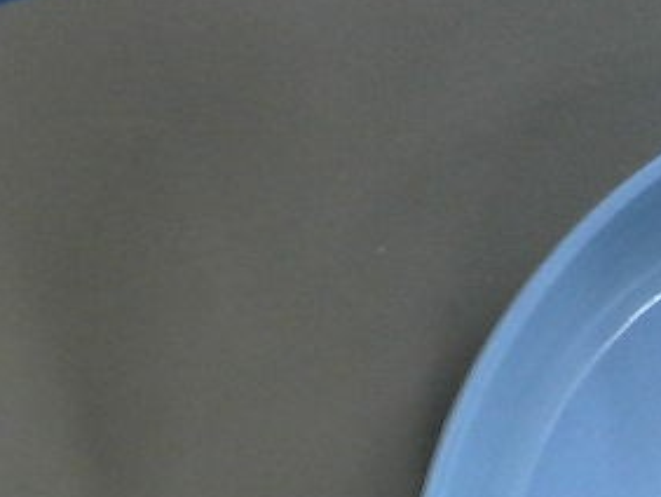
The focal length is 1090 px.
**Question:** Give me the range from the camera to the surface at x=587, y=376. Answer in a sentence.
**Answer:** The depth of the surface at x=587, y=376 is 8.1 inches.

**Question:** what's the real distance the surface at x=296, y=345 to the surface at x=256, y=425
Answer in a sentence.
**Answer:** In the real scene, the surface at x=296, y=345 and the surface at x=256, y=425 are separated by 0.6 inches, point to point.

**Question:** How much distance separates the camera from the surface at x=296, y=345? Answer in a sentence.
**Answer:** The camera sees the surface at x=296, y=345 at a depth of 8.0 inches.

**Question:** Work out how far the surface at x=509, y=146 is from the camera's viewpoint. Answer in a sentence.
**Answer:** The z-distance from the camera to the surface at x=509, y=146 is 8.5 inches.

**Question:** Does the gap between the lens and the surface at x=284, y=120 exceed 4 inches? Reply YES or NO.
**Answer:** YES.

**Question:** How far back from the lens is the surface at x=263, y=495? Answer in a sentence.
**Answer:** Along the camera's viewing axis, the surface at x=263, y=495 is 7.9 inches out.

